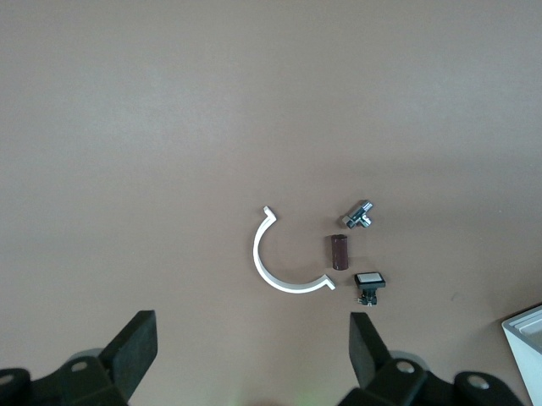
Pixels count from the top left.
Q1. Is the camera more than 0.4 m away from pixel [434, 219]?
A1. Yes

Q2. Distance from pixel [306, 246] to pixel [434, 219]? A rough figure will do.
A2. Roughly 0.25 m in a straight line.

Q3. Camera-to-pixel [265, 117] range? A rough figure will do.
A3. I'd estimate 0.57 m.

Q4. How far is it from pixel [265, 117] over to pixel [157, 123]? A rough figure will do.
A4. Straight line: 0.19 m.

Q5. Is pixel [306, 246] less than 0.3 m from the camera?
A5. No

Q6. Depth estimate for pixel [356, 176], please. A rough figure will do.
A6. Estimated at 0.59 m.

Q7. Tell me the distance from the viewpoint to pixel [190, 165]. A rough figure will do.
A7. The depth is 0.59 m.

